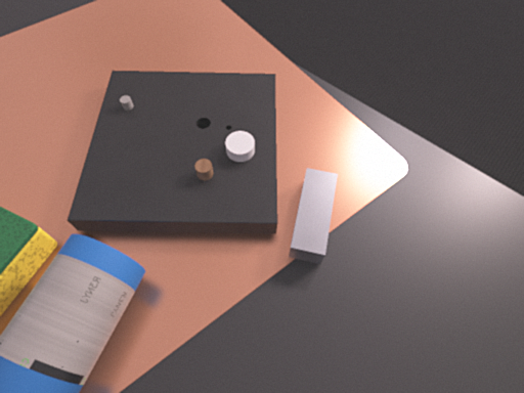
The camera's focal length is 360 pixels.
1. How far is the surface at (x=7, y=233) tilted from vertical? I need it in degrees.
90 deg.
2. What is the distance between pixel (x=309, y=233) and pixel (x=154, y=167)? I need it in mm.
137 millimetres.
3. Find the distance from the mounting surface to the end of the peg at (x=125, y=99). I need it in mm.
9 millimetres.
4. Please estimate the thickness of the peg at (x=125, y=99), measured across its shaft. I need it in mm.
9 millimetres.
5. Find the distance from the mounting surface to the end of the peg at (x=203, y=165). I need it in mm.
12 millimetres.
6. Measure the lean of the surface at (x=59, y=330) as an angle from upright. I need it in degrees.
64 deg.
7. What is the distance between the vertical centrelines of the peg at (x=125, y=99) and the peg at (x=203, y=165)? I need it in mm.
104 millimetres.
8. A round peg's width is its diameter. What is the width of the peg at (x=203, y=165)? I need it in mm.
13 millimetres.
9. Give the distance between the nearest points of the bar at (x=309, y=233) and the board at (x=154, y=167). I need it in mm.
13 millimetres.
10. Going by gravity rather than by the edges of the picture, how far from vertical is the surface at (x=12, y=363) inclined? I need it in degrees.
88 deg.
